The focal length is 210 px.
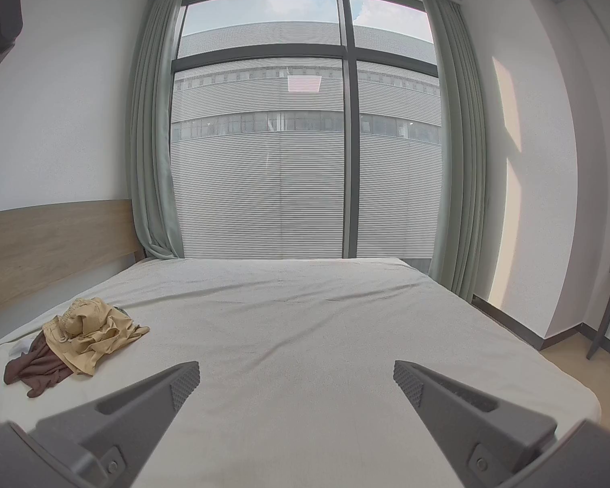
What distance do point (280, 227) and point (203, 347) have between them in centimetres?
115.1

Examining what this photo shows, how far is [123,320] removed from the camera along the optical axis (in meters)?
0.498

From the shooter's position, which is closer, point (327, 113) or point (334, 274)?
point (334, 274)

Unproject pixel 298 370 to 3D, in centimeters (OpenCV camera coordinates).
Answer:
(-1.4, 30.2, 45.0)

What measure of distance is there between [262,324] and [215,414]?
0.342 meters

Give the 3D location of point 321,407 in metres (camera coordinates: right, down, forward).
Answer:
(0.035, 0.322, 0.344)

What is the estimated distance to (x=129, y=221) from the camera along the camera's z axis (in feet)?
4.007

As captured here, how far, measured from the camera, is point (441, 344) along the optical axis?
1.680ft

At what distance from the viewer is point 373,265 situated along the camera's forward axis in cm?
130.6

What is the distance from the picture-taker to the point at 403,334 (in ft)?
1.909

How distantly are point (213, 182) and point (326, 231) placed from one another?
0.940 m

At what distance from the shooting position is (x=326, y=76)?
1.406m

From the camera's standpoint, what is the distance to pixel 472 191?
1.331m

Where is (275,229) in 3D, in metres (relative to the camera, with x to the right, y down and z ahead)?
(-0.222, -0.111, 1.577)

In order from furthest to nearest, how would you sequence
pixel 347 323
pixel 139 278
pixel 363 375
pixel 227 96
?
pixel 227 96 → pixel 139 278 → pixel 347 323 → pixel 363 375

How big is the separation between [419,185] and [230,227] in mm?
1481

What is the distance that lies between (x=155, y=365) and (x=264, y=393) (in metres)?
0.308

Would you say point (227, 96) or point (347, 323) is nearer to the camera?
point (347, 323)

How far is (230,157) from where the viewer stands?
1.455 metres

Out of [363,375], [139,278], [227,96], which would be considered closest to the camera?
[363,375]

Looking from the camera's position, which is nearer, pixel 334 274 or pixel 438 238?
pixel 334 274

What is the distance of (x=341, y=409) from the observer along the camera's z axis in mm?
336

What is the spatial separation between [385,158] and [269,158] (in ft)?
2.767
